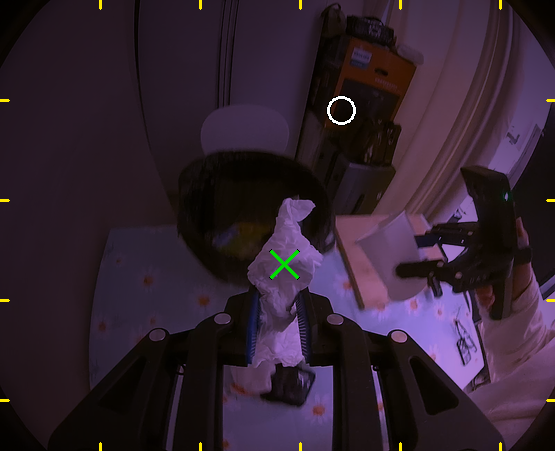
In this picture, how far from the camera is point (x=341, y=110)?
94.9 cm
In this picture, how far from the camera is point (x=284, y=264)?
10.4 cm
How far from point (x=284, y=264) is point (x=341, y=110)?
109.3 cm
